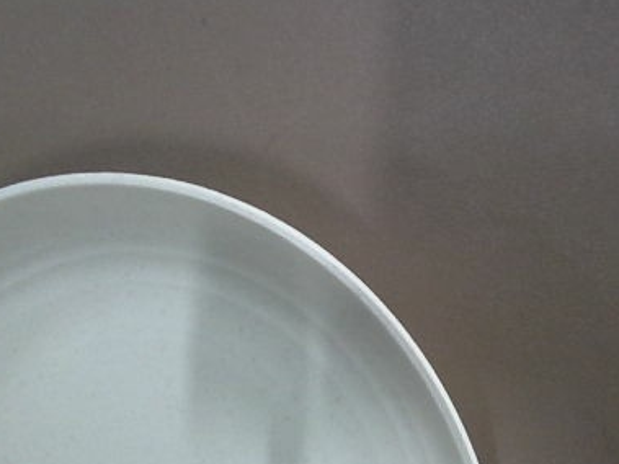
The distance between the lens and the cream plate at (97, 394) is 21.7 cm.
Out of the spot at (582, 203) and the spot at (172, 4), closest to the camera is the spot at (582, 203).
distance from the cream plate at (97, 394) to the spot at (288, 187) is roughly 7.8 cm
